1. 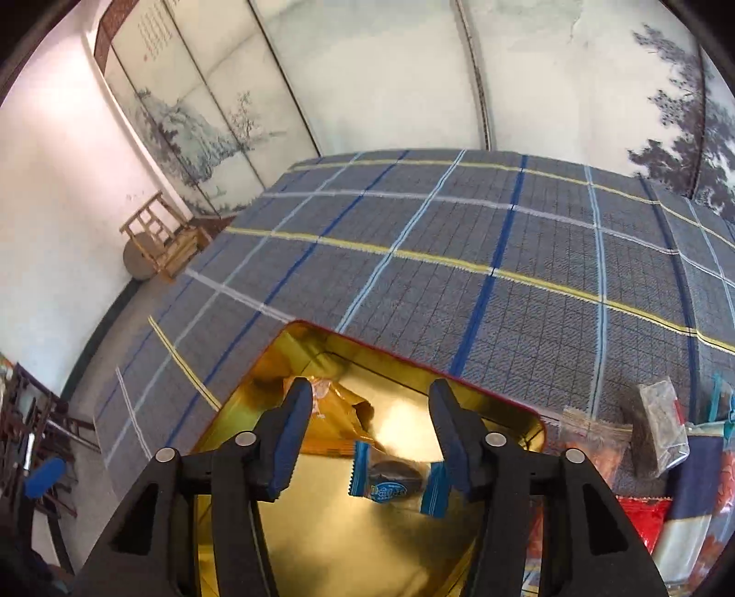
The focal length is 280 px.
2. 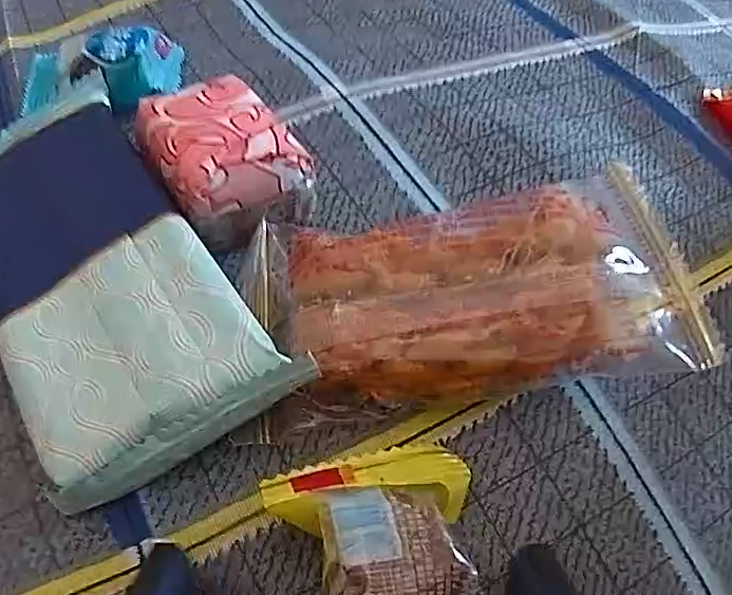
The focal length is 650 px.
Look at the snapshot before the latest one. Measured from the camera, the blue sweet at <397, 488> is 126 millimeters away.
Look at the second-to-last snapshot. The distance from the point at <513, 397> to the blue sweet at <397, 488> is 94 millimeters.
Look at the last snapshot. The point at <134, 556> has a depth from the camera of 119 millimeters.
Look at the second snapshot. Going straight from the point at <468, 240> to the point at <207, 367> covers 61 millimeters.
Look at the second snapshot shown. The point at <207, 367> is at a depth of 125 millimeters.
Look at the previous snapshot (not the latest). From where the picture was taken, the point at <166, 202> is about 1509 millimeters away.
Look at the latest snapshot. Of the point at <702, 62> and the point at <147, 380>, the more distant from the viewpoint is the point at <702, 62>.
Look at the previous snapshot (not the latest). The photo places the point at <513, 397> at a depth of 161 millimeters.
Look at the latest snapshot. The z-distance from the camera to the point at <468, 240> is 140 millimeters.
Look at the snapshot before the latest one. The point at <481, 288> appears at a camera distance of 222 millimeters.
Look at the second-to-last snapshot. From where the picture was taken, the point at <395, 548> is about 124 millimeters away.
